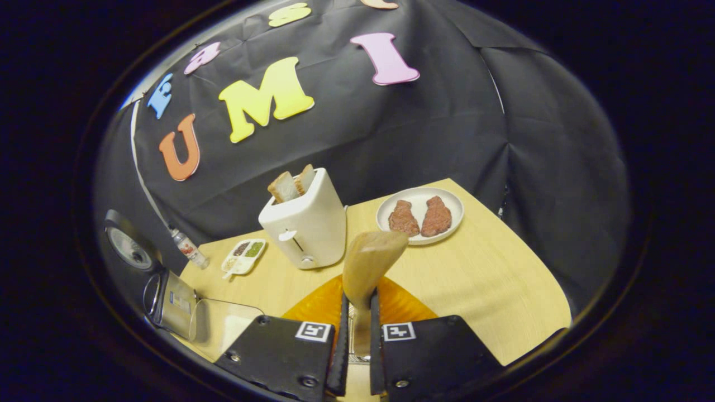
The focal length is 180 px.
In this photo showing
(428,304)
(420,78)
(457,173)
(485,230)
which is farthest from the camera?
(457,173)

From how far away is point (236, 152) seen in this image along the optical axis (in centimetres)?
53.0

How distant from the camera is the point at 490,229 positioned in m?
0.301

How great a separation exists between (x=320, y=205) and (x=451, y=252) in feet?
0.858

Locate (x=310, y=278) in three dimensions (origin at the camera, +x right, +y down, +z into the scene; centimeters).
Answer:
(-10.0, 17.1, 33.2)

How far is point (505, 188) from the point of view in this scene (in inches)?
26.97

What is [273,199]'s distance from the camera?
361mm

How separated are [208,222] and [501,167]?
1424 mm

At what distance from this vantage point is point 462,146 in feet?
1.908

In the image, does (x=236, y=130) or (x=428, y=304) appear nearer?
(x=428, y=304)

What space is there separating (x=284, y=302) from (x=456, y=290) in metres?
0.315

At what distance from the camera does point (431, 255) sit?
303 millimetres

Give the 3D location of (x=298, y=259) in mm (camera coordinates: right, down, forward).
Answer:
(-122, 124, 332)

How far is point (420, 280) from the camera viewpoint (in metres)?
0.264

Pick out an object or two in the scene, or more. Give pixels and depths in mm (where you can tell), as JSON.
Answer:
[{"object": "rice cooker", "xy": [167, 301]}, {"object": "toaster", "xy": [305, 220], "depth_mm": 289}, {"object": "wooden spoon", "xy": [366, 268]}, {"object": "small bottle", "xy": [189, 250]}]

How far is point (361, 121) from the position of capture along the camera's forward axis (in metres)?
0.526

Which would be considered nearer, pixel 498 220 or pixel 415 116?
pixel 498 220

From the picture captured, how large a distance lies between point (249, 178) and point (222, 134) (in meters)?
0.250
